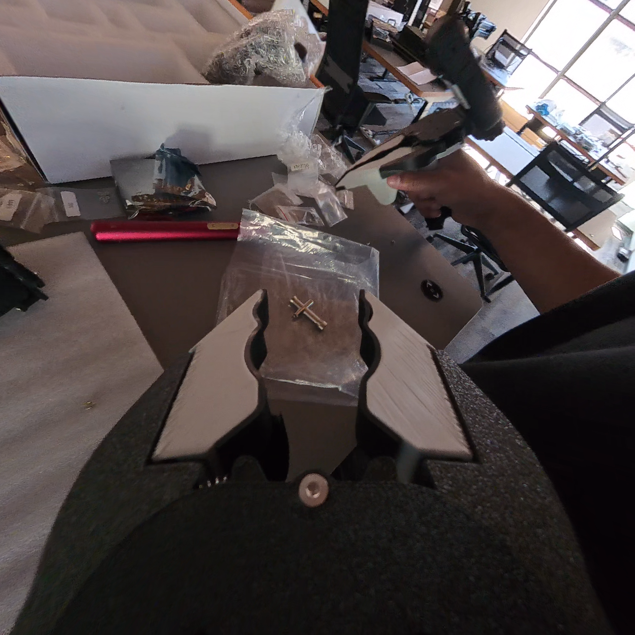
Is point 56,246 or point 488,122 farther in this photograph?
point 488,122

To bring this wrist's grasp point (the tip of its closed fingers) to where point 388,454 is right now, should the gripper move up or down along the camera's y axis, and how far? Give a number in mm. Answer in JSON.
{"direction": "down", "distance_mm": 50}

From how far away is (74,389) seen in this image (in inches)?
7.31

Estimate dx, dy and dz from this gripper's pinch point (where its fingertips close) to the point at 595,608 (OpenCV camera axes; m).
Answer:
(0.043, 0.060, -0.111)

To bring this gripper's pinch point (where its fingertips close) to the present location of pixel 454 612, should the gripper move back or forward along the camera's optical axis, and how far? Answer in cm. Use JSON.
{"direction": "back", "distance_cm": 11.4}

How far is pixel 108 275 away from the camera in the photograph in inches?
9.07

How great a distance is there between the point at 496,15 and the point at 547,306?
6614mm

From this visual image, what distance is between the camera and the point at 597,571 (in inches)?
5.26

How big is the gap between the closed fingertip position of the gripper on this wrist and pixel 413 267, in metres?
0.27

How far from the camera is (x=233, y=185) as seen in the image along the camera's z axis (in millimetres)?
335

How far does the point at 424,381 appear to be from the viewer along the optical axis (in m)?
0.08

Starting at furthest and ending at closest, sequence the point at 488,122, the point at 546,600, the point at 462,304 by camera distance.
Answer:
the point at 462,304 > the point at 488,122 > the point at 546,600

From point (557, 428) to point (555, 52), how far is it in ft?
21.30

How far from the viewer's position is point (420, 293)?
0.35 m

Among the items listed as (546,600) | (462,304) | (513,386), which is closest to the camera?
(546,600)

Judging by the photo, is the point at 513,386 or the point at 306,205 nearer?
the point at 513,386

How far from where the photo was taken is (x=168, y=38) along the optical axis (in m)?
0.32

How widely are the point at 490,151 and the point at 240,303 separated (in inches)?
84.69

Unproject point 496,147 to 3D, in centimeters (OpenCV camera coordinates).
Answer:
(121.0, -114.9, 179.6)

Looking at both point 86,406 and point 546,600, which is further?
point 86,406

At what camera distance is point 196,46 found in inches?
13.28

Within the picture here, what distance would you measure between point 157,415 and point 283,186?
34.8 cm

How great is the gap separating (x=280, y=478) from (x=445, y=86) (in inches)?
109.92

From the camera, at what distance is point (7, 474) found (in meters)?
0.16

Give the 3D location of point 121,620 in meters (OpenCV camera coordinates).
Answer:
(-0.028, 0.043, 0.037)

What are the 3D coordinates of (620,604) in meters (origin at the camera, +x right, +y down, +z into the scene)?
(0.142, 0.134, 0.124)

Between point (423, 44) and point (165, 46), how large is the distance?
0.29 m
